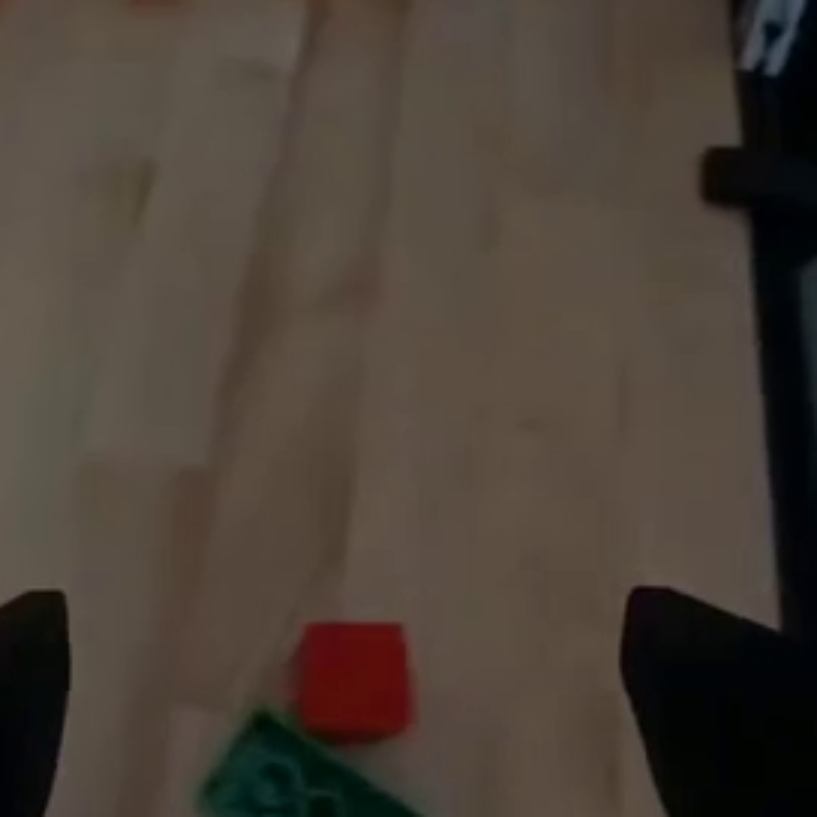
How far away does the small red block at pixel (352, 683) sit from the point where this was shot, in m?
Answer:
about 0.274 m
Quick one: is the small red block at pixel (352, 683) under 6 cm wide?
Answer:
yes
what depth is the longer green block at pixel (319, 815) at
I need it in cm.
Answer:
about 26.9 cm
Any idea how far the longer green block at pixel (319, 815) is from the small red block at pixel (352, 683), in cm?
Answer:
about 3.7 cm
